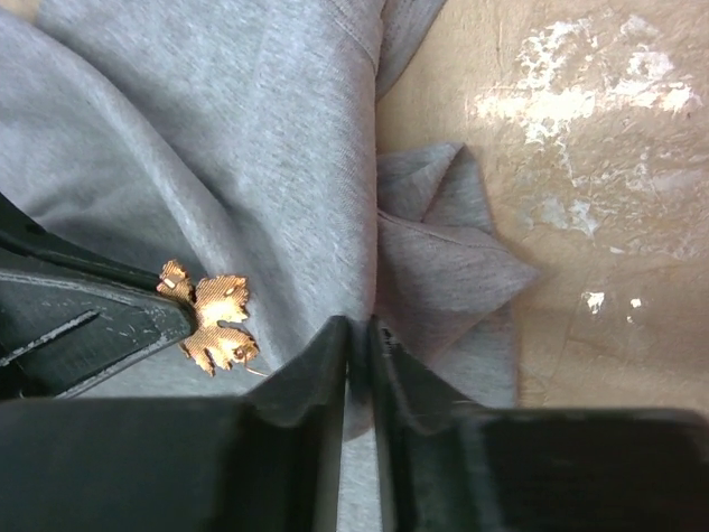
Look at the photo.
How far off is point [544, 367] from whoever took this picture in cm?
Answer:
17.9 cm.
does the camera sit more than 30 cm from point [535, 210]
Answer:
No.
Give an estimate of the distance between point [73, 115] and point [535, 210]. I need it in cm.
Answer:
22.9 cm.
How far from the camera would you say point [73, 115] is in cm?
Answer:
22.7 cm.
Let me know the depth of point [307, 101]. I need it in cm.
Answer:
15.1 cm.
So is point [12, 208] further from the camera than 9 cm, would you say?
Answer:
Yes.
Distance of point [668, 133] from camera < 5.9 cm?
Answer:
No.
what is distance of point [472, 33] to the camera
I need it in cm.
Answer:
16.2 cm.
